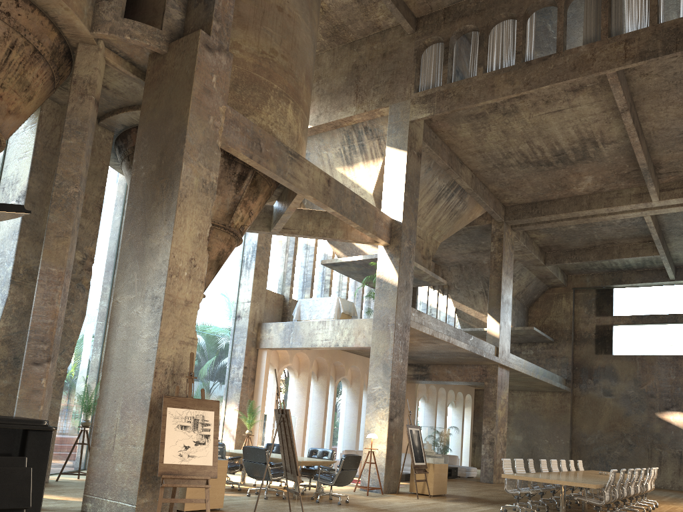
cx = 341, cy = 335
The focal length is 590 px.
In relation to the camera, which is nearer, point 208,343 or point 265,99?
point 265,99

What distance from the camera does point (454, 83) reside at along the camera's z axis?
13.6m

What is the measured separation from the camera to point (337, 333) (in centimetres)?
1473

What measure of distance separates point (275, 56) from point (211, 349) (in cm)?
4855

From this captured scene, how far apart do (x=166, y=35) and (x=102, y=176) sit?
128 inches

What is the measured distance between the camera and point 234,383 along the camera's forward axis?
1589 centimetres

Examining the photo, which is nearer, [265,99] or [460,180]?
[265,99]

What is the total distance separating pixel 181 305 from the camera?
24.7 ft

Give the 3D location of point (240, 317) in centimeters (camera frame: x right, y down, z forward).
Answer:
(-279, -50, 1621)

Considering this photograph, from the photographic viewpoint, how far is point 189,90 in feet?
25.6

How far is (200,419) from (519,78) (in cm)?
1029

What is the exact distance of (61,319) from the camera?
7.80m

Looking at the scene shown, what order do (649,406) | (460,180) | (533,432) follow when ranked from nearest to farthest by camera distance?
1. (460,180)
2. (649,406)
3. (533,432)

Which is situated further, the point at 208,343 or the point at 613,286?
the point at 208,343

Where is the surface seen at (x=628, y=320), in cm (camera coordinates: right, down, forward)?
(1282, -67, 2618)

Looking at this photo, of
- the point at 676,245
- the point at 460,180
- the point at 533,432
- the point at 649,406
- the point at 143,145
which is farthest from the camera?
the point at 533,432

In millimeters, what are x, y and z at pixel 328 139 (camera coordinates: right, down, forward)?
(-360, -5438, 16235)

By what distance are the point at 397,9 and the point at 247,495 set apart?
11459 millimetres

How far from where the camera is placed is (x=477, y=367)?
19.8 metres

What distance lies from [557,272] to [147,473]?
2306cm

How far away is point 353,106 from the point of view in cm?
1526

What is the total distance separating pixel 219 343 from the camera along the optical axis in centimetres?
5695

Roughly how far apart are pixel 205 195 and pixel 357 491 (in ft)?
25.2
